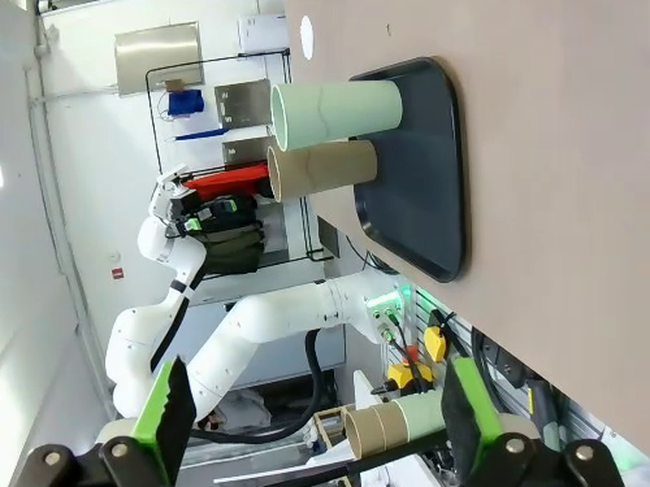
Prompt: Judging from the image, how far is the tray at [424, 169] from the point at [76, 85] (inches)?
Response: 163.2 inches

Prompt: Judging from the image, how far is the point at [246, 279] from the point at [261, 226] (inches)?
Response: 20.6 inches

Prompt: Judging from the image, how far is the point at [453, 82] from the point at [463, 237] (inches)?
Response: 6.5 inches

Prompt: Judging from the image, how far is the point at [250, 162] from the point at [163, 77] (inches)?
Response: 45.2 inches

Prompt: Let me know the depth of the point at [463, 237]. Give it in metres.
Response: 0.498 metres

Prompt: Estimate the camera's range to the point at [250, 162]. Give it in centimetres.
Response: 430.5 centimetres

